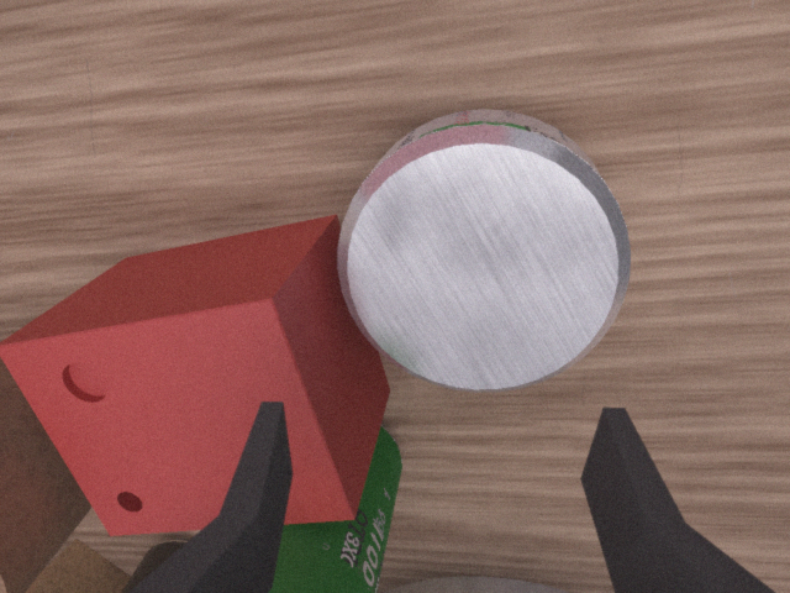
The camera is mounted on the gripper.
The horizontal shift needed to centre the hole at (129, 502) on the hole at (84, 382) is 0.046 m.
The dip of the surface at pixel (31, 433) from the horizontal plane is 89°.
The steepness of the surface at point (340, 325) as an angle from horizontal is 90°.
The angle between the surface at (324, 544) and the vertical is 0°.
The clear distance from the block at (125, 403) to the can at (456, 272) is 0.005 m.
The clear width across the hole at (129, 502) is 0.009 m.
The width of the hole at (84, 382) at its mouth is 0.014 m.
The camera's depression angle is 62°.
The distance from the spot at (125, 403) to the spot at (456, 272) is 0.102 m.
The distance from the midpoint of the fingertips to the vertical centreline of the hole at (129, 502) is 0.117 m.
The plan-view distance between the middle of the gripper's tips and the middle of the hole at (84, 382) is 0.105 m.
